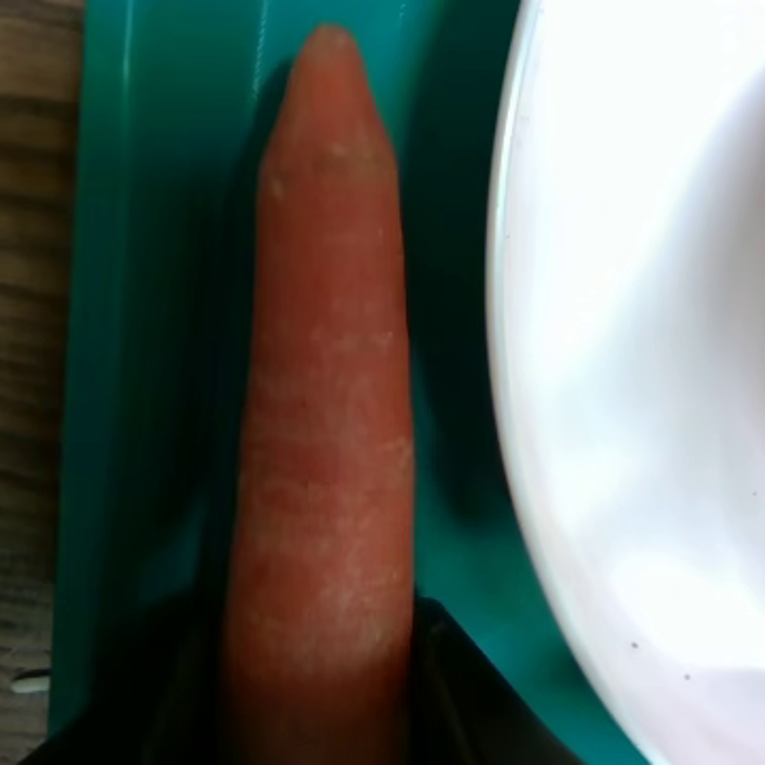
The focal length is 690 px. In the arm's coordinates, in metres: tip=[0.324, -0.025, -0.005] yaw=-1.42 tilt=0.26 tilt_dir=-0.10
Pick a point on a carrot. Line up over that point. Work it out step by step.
Carrot: pixel (319, 570)
Spot straight below the gripper: (303, 628)
Gap right in the picture: about 0.001 m
Gap up in the picture: about 0.019 m
Picture right, in the arm's axes = (cos(yaw), sin(yaw)) = (cos(-1.42), sin(-1.42)) = (0.150, -0.989)
Picture up, in the arm's axes = (-sin(yaw), cos(yaw)) = (0.989, 0.150)
Move = gap right * picture right + gap up * picture up = 0.001 * (0.150, -0.989) + 0.019 * (0.989, 0.150) = (0.019, 0.002) m
Target = tip + move = (0.324, -0.025) + (0.019, 0.002) = (0.343, -0.023) m
Length of the move = sqrt(0.019^2 + 0.002^2) = 0.019 m
Lined up to begin with (within 0.02 m)? 0.019 < 0.02, so yes
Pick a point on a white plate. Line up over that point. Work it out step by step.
White plate: pixel (721, 120)
Spot straight below the gripper: (303, 628)
Gap right in the picture: about 0.050 m
Gap up in the picture: about 0.067 m
Picture right, in the arm's axes = (cos(yaw), sin(yaw)) = (cos(-1.42), sin(-1.42)) = (0.150, -0.989)
Picture up, in the arm's axes = (-sin(yaw), cos(yaw)) = (0.989, 0.150)
Move = gap right * picture right + gap up * picture up = 0.050 * (0.150, -0.989) + 0.067 * (0.989, 0.150) = (0.074, -0.039) m
Target = tip + move = (0.324, -0.025) + (0.074, -0.039) = (0.398, -0.064) m
Length of the move = sqrt(0.074^2 + (-0.039)^2) = 0.084 m
Lined up to begin with (within 0.02 m)? 0.084 >= 0.02, so no
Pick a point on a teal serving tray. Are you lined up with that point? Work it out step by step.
Teal serving tray: pixel (188, 60)
Spot straight below the gripper: (303, 628)
Gap right in the picture: about -0.013 m
Gap up in the picture: about 0.071 m
Picture right, in the arm's axes = (cos(yaw), sin(yaw)) = (cos(-1.42), sin(-1.42)) = (0.150, -0.989)
Picture up, in the arm's axes = (-sin(yaw), cos(yaw)) = (0.989, 0.150)
Move = gap right * picture right + gap up * picture up = -0.013 * (0.150, -0.989) + 0.071 * (0.989, 0.150) = (0.068, 0.024) m
Target = tip + move = (0.324, -0.025) + (0.068, 0.024) = (0.392, -0.001) m
Length of the move = sqrt(0.068^2 + 0.024^2) = 0.072 m
Lined up (within 0.02 m)? 0.072 >= 0.02, so no
